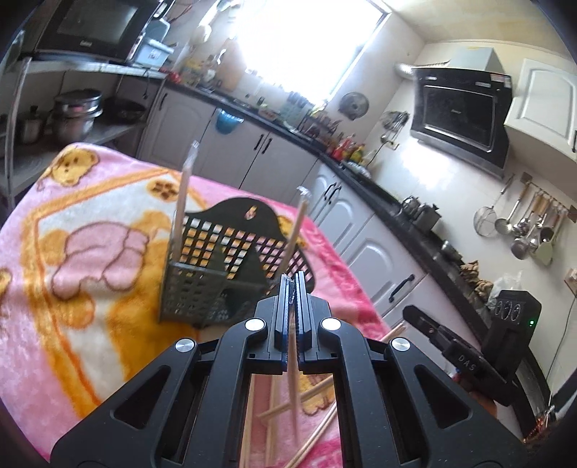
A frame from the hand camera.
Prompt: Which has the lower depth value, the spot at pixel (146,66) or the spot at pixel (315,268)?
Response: The spot at pixel (315,268)

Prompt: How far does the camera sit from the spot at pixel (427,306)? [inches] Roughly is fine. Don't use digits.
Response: Twenty-two inches

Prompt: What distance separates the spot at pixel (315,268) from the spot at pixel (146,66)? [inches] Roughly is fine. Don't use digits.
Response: Fifty-three inches

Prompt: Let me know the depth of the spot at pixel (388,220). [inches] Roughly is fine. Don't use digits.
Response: Thirty-two inches

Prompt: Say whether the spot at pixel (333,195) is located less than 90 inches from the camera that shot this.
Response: Yes

